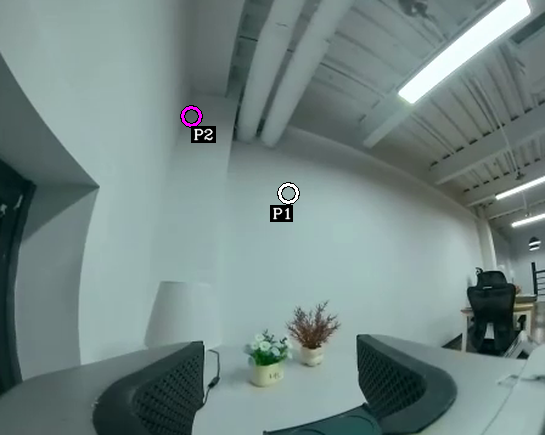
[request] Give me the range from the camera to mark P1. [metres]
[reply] 1.54 m.
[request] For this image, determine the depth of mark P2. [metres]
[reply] 1.27 m.
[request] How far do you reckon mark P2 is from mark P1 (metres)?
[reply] 0.98 m.
